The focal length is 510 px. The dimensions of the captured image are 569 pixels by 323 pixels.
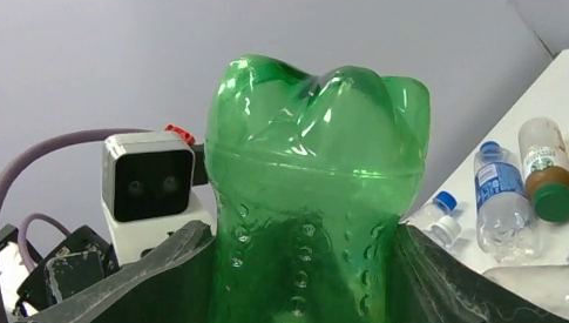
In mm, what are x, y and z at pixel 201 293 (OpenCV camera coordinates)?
(-19, 31, 120)

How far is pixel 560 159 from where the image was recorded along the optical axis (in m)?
0.556

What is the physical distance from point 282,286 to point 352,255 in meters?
0.017

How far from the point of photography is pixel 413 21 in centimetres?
85.2

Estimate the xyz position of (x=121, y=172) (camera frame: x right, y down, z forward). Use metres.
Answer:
(-0.081, 0.005, 0.258)

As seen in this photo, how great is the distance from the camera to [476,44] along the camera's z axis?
882mm

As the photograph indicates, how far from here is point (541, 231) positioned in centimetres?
54.3

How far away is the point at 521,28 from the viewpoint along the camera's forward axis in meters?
0.902

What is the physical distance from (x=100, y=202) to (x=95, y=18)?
0.260 metres

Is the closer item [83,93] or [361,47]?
[83,93]

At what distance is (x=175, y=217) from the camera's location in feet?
0.923

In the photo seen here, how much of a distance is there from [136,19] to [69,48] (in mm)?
101

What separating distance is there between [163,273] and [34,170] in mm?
693

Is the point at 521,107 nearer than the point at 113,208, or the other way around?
the point at 113,208

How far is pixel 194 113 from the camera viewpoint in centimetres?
77.0

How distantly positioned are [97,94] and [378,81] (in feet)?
2.261

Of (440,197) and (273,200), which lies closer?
(273,200)

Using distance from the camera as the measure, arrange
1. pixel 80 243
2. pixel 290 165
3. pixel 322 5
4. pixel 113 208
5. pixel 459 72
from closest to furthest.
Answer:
1. pixel 290 165
2. pixel 113 208
3. pixel 80 243
4. pixel 322 5
5. pixel 459 72

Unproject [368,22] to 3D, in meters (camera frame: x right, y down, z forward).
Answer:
(0.139, -0.227, 0.833)

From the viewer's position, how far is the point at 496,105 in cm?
89.5

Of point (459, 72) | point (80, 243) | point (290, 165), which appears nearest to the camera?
point (290, 165)

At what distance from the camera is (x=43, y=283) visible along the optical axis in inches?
11.78

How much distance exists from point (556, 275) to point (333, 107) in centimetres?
43.4
